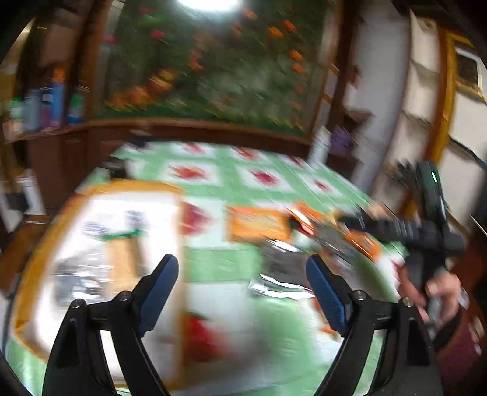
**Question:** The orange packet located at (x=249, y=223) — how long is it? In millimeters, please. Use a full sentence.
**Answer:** Measured end to end, the orange packet located at (x=249, y=223) is approximately 102 millimeters.

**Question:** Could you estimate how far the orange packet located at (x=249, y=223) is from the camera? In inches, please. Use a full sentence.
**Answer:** The distance between the lens and the orange packet located at (x=249, y=223) is 11.8 inches.

